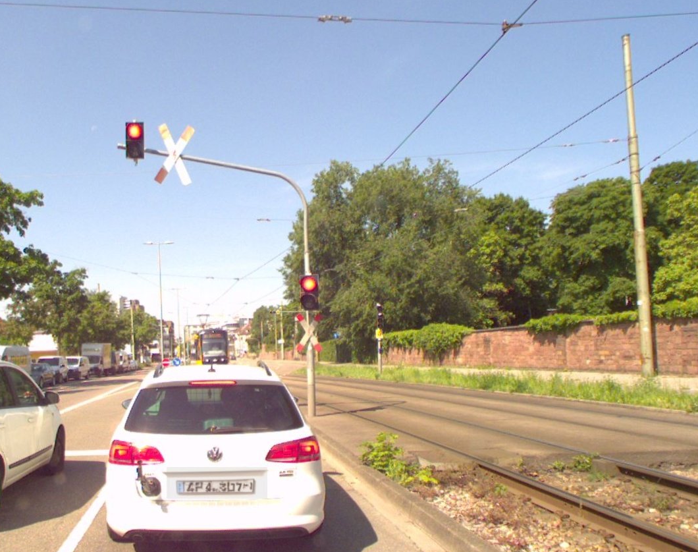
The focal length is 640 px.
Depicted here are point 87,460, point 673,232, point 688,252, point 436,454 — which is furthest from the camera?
point 673,232

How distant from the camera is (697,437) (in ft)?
32.8

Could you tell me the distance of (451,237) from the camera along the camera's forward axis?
5843 cm

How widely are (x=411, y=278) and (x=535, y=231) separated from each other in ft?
115

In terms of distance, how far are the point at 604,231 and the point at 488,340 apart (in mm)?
54871

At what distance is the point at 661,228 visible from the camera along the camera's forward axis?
283ft

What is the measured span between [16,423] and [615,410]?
11.8m

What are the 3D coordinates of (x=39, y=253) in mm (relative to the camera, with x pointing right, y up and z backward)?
(-18454, 1530, -35364)

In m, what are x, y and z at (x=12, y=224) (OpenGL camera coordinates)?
(-18.61, 2.98, -32.69)

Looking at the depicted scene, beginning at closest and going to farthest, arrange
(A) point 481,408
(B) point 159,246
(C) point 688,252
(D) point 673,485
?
(D) point 673,485 < (A) point 481,408 < (B) point 159,246 < (C) point 688,252

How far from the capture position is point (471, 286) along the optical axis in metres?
61.7

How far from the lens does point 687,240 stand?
82.2 metres

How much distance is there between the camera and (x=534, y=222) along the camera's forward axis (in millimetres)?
87526

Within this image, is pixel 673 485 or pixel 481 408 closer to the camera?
pixel 673 485

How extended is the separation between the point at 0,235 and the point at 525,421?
31429 millimetres

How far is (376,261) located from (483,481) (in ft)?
161

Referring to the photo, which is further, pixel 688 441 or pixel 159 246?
pixel 159 246

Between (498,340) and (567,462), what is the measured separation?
85.7 feet

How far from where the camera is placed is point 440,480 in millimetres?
7626

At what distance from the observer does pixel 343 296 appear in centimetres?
5405

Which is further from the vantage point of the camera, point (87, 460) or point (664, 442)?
point (664, 442)

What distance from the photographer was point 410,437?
1015cm

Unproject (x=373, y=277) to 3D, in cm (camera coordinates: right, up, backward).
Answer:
(138, -27, -5256)
